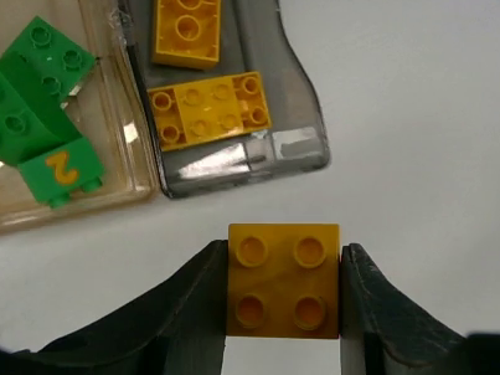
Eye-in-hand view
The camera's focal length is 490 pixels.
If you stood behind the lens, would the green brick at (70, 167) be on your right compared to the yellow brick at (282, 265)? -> no
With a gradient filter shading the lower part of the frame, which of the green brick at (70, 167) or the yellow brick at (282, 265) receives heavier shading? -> the yellow brick
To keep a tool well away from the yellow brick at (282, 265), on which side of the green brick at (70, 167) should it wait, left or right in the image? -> left
